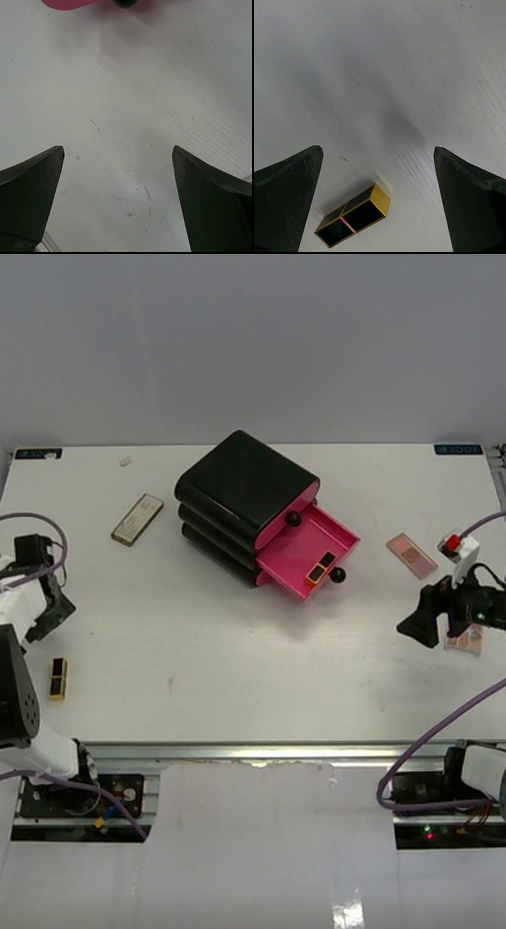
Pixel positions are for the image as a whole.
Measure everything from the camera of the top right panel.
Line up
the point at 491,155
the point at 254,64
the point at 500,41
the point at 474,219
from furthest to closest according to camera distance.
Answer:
the point at 254,64 → the point at 491,155 → the point at 500,41 → the point at 474,219

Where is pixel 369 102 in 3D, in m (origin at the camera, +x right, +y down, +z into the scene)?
(-0.008, -0.020, 0.170)

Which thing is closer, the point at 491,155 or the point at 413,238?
the point at 491,155

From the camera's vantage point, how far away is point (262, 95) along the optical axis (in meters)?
0.190

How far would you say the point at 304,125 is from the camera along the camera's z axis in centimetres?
18.9

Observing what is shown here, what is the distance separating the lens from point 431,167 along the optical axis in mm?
175

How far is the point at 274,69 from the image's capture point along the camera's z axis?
0.179 metres

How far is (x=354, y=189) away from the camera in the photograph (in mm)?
198

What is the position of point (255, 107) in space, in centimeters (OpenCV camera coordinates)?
(-11.7, -1.7, 19.5)

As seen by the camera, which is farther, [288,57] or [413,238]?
[413,238]

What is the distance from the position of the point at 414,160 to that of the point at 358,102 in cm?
6.8

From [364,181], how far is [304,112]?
8.4cm

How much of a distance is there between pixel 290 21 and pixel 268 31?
0.022 m

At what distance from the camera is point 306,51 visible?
0.169 metres

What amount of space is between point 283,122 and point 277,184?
11.6 cm

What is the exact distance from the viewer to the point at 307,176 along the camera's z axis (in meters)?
0.125

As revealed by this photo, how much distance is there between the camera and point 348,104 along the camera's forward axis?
174 mm
